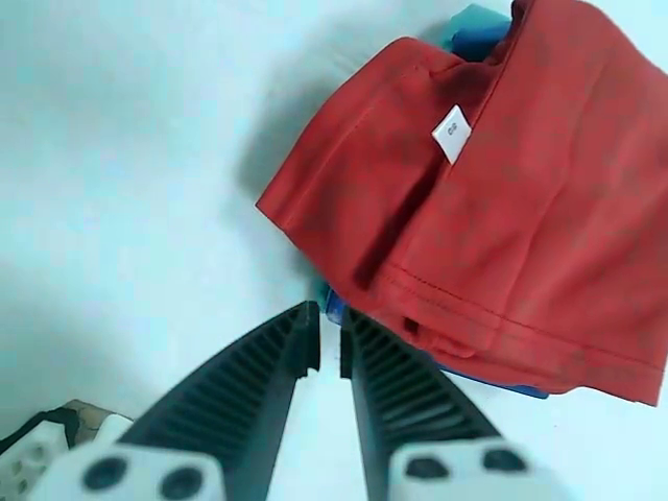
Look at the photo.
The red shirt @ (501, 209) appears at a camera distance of 18.8 centimeters.
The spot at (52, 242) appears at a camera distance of 20.6 centimeters.
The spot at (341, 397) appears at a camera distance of 24.8 centimeters.
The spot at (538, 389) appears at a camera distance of 24.4 centimeters.
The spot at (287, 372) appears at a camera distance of 11.1 centimeters.
